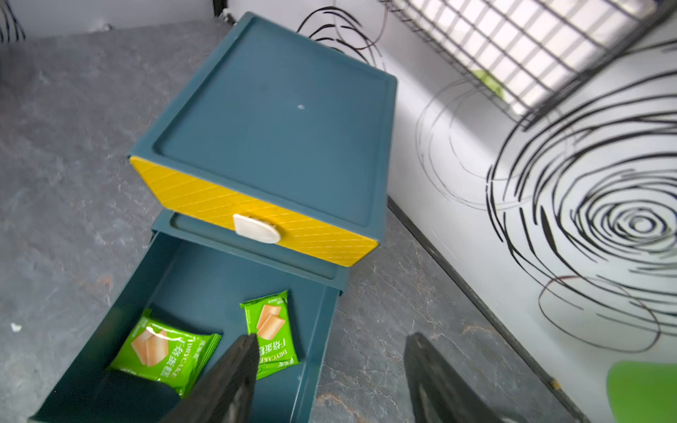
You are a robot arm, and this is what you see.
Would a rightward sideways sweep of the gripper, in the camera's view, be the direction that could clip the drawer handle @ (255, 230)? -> no
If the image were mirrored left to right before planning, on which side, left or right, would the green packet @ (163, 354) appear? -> right
